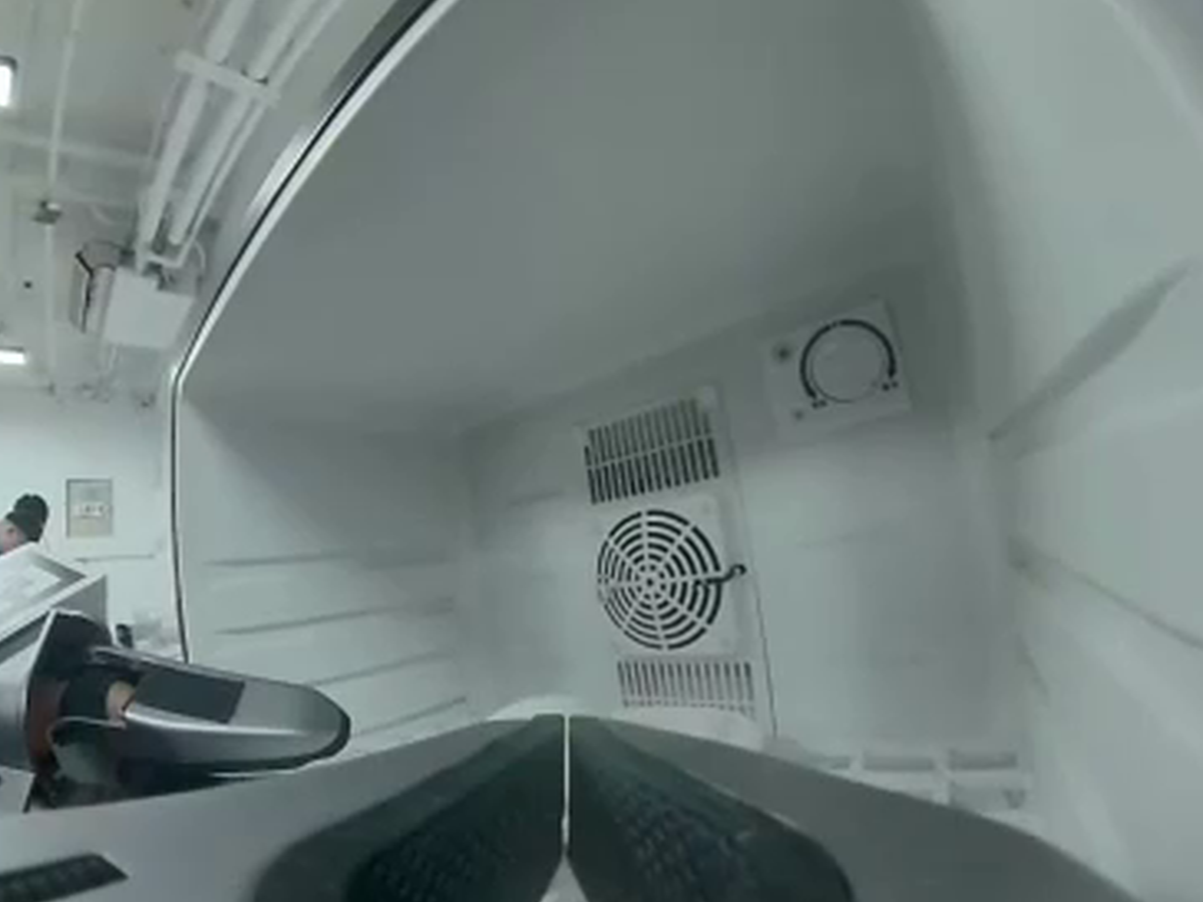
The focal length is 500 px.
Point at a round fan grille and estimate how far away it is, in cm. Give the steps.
Location: (672, 583)
Edges: (609, 530), (710, 630)
Apparent size = √((710 - 609)² + (630 - 530)²) = 142 px
Actual size ≈ 8.2 cm
Depth = focal length · actual size / apparent size = 500 · 8.2 / 142 = 28.9 cm
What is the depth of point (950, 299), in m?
0.168
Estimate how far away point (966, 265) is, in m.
0.128
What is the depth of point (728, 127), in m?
0.128
